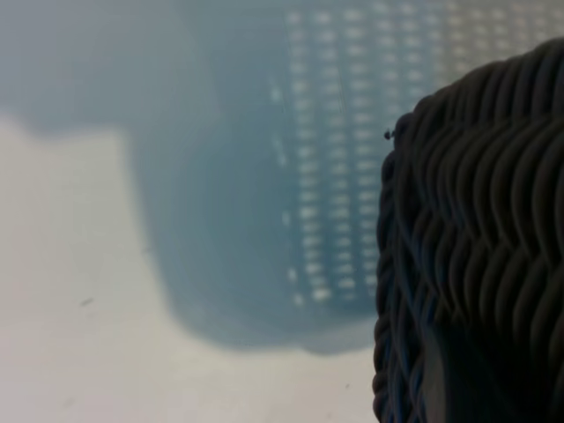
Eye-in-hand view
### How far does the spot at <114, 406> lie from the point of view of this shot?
about 16.2 cm

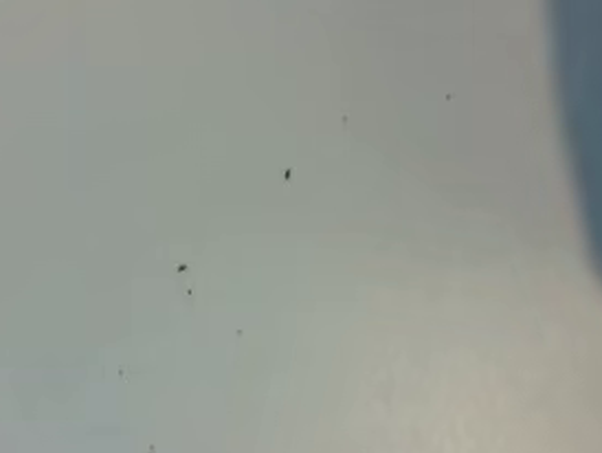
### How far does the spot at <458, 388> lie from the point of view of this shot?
about 22.0 cm

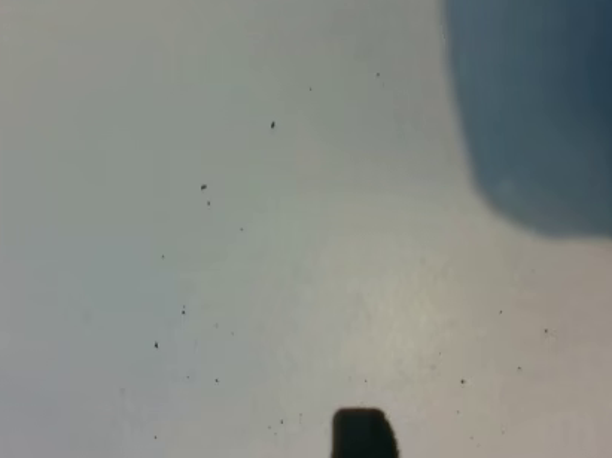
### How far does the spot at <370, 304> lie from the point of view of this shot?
about 22.9 cm

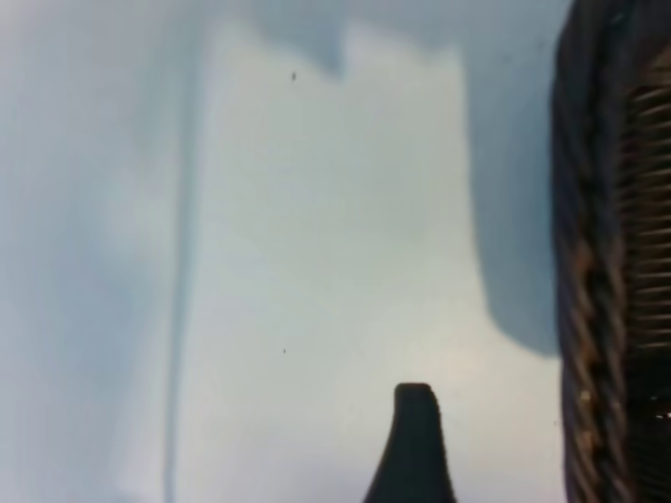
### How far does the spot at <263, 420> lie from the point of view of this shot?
about 22.9 cm

